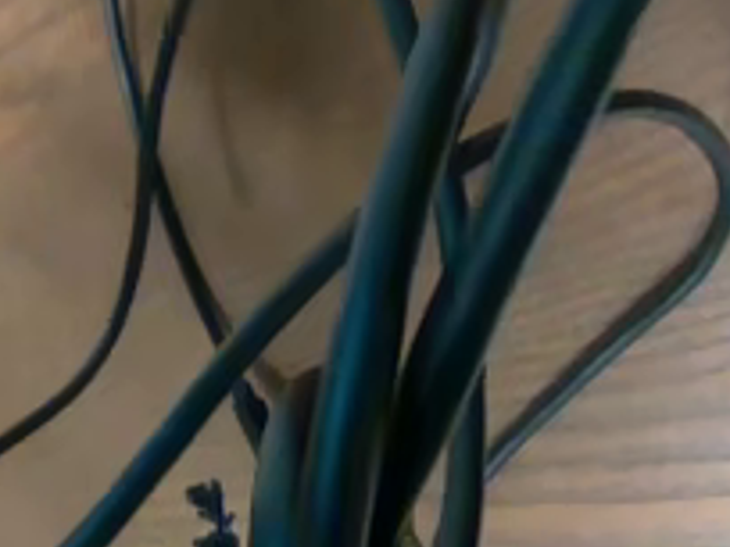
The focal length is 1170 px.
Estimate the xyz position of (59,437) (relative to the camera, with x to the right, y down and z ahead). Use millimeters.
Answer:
(-117, 63, 438)

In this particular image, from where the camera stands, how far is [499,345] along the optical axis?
277mm

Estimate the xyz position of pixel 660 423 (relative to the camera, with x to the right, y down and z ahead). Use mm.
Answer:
(62, 31, 253)

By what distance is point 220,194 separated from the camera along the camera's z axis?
330 millimetres

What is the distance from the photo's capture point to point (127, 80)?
0.344m

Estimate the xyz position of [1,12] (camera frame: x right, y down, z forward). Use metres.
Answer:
(-0.124, -0.089, 0.383)

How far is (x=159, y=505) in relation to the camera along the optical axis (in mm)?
404

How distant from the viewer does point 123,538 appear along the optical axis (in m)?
0.427

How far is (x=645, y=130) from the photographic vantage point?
9.26 inches

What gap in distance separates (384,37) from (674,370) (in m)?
0.099

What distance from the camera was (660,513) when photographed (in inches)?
10.23

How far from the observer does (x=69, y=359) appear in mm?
415

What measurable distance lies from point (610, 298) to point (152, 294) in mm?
166

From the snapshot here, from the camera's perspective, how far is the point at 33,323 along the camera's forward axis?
0.427 meters
